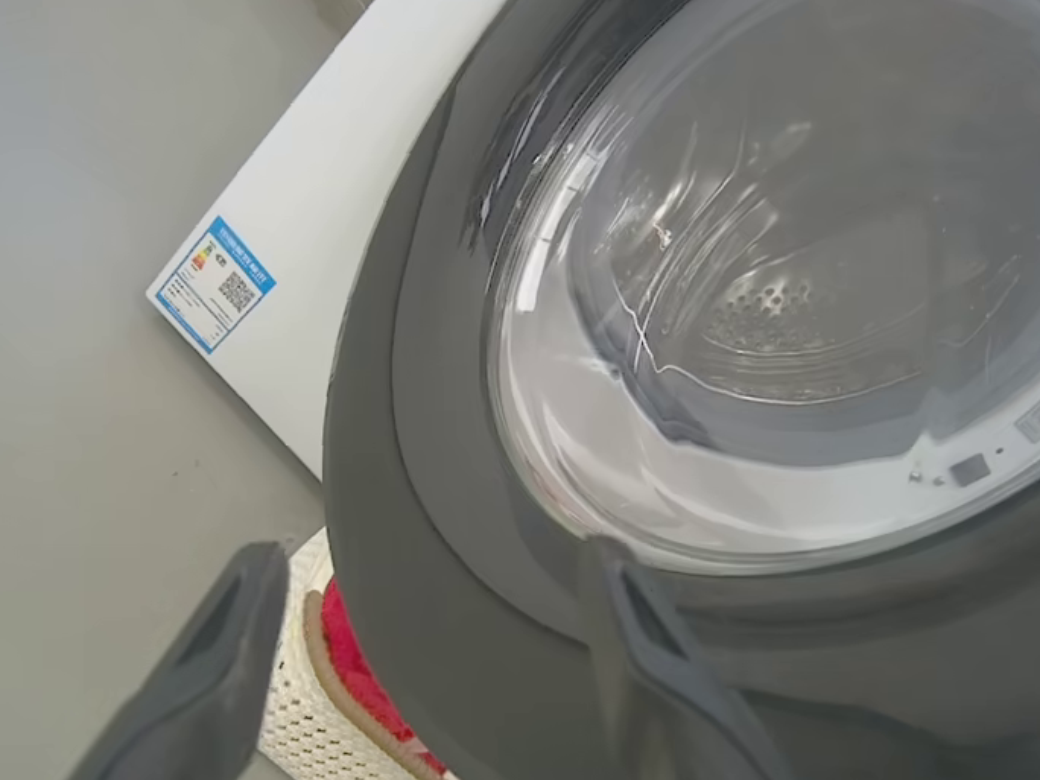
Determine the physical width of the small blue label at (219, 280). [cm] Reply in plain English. Probably around 6.8 centimeters.
